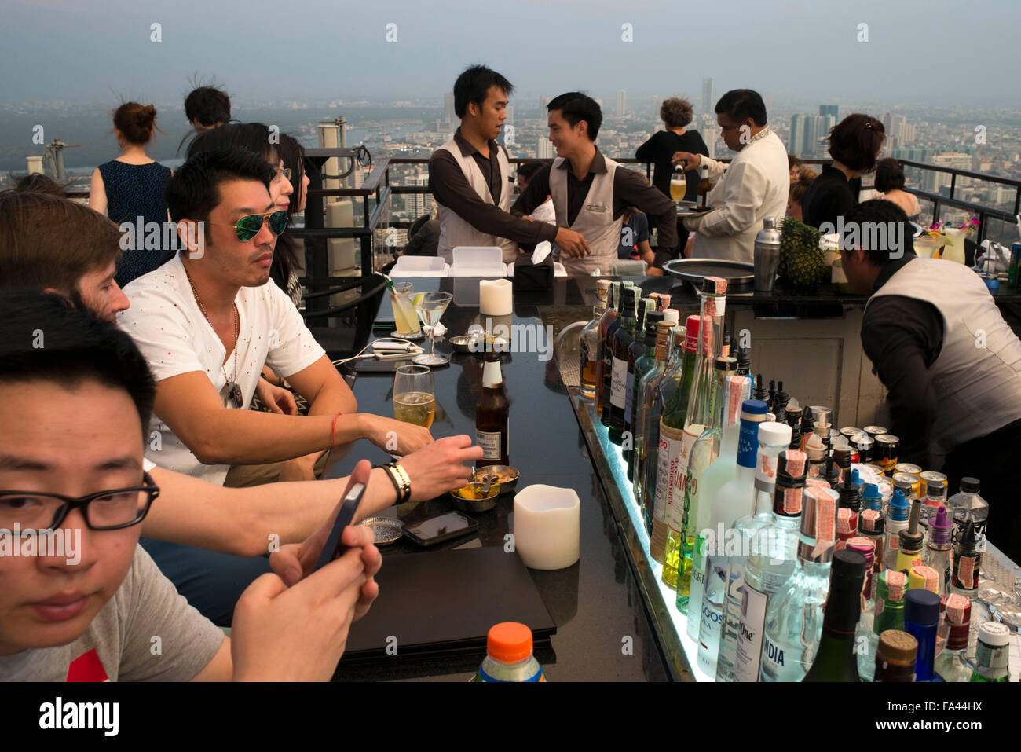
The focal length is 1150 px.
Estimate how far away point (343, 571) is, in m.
1.36
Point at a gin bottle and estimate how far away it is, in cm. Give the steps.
Location: (802, 595)
Edges: (779, 680), (826, 489)
Size in pixels = √((826 − 779)² + (680 − 489)²) = 197 px
Actual size ≈ 21.8 cm
Depth = focal length × actual size / size in pixels = 1150 × 21.8 / 197 = 127.3 cm
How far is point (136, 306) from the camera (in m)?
2.13
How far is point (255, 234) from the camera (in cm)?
222.6
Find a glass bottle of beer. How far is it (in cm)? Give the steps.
Location: (492, 415)
Edges: (492, 349), (492, 464)
Size in pixels = 464 − 349 = 115 px
Actual size ≈ 19.4 cm
Depth = focal length × actual size / size in pixels = 1150 × 19.4 / 115 = 194.0 cm
